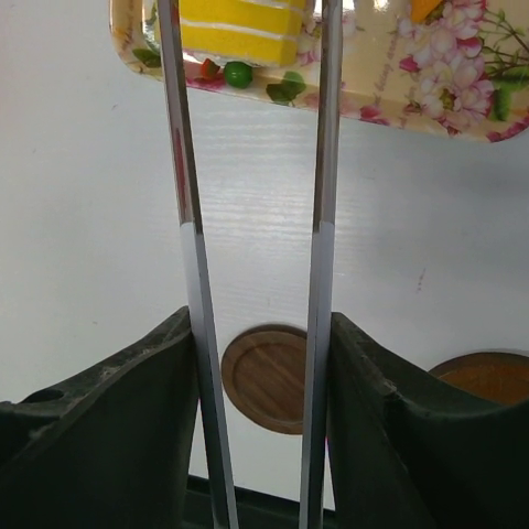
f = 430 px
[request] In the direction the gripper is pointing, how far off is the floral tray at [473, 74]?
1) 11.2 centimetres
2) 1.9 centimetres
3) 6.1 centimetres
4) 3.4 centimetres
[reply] 1) 11.2 centimetres
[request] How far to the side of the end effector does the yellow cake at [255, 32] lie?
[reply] left by 0.4 centimetres
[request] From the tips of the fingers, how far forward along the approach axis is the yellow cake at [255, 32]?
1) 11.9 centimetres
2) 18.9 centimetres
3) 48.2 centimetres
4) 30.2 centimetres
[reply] 1) 11.9 centimetres
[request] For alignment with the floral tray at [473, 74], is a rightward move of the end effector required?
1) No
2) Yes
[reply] 2) Yes
